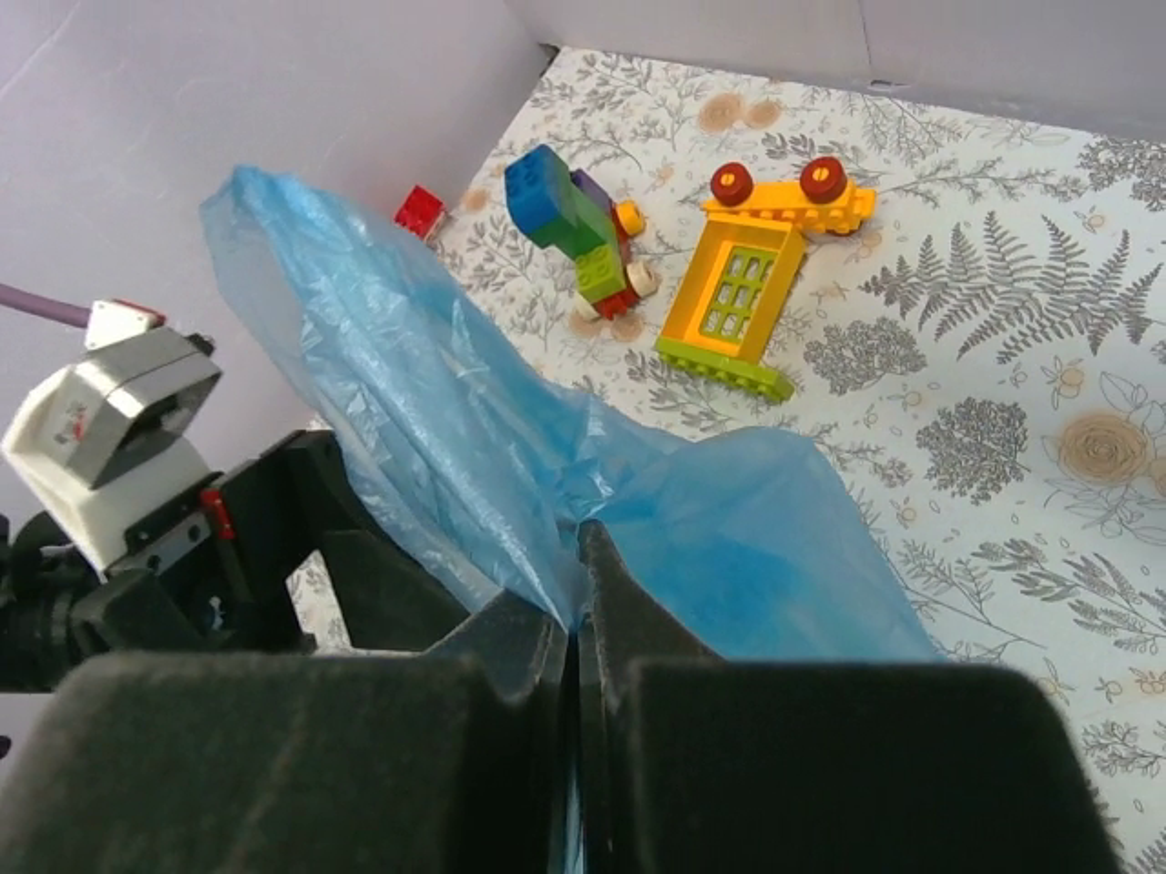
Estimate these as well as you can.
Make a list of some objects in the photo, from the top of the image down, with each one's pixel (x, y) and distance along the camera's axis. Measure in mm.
- blue toy block: [582, 181]; 554 mm
- blue toy block: [538, 188]; 483 mm
- red toy block: [421, 213]; 697 mm
- green toy block: [594, 226]; 530 mm
- yellow toy block frame: [722, 233]; 513 mm
- green toy block: [600, 274]; 533 mm
- orange toy car base: [738, 281]; 517 mm
- red toy block: [618, 304]; 553 mm
- green toy block: [749, 377]; 459 mm

